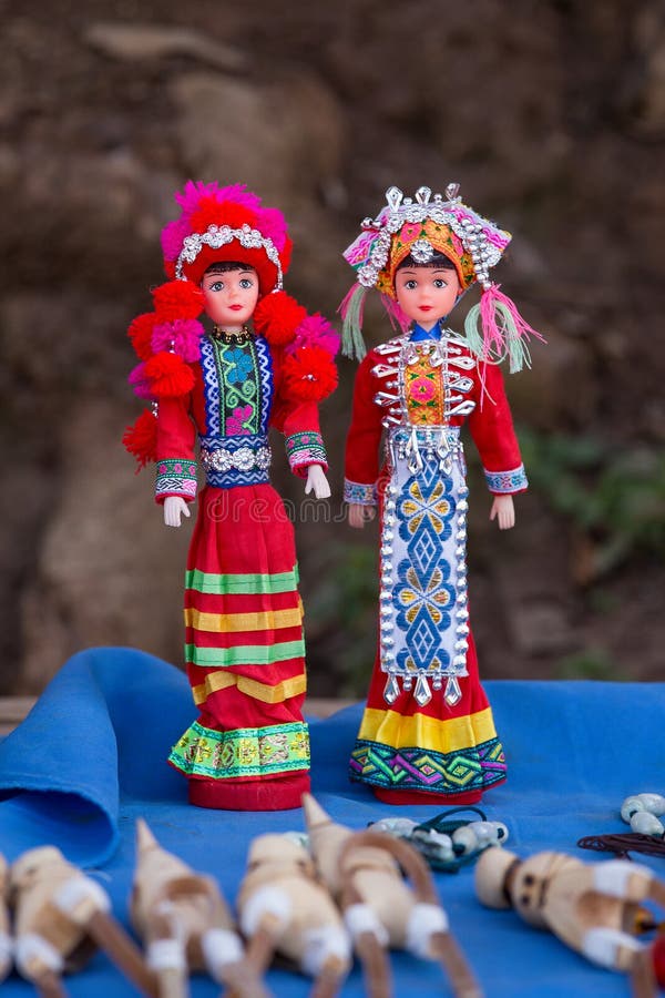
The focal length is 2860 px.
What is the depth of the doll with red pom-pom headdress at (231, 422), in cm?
121.1
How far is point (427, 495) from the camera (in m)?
1.226
